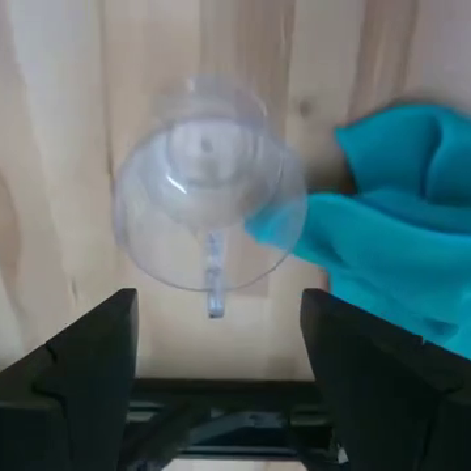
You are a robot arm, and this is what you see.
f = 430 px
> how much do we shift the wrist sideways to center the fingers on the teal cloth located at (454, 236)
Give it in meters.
right by 0.115 m
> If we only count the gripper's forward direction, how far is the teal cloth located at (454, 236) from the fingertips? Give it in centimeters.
about 9.2 cm
